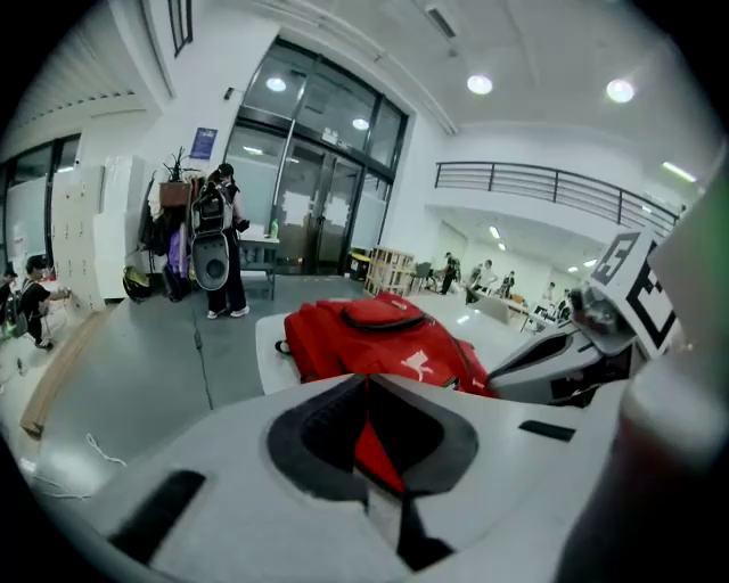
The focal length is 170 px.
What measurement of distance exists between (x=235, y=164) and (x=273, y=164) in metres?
0.600

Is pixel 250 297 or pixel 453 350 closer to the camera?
pixel 453 350

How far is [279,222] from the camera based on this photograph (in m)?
2.654

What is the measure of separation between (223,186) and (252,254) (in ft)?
4.470

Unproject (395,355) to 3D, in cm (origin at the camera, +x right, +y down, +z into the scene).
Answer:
(5.1, 10.7, 27.5)

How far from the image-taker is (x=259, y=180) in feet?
7.063

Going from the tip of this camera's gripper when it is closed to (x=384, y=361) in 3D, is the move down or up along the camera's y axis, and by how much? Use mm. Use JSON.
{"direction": "down", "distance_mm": 52}

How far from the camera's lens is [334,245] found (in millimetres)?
3478

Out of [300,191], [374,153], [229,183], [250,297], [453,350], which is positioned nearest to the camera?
[453,350]

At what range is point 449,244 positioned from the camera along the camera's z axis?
16.584 ft

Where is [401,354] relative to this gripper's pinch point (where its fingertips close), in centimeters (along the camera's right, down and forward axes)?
(5.5, 5.7, 17.7)

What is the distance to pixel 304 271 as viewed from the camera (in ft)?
10.788

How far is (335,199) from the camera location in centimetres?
312.1

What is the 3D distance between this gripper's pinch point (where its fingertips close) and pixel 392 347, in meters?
0.190

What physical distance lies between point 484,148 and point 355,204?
3.608 meters

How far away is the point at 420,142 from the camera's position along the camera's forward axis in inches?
131.42

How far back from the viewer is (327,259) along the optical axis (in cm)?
350.0

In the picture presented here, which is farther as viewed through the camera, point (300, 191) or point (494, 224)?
point (494, 224)

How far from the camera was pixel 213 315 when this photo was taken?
1364mm

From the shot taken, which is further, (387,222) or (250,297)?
(387,222)

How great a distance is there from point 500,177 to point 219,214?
506.3 cm

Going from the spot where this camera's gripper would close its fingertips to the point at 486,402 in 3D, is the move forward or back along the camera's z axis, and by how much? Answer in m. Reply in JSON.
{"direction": "back", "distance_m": 0.054}

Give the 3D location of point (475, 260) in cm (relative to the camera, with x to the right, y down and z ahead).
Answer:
(367.1, -105.4, 512.8)

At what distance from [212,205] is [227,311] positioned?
1.076 m

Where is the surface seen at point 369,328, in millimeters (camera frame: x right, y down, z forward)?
(7, 59, 272)

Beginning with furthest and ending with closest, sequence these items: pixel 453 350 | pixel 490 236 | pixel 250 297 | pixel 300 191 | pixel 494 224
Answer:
pixel 490 236 → pixel 494 224 → pixel 300 191 → pixel 250 297 → pixel 453 350

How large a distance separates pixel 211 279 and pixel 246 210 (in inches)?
63.94
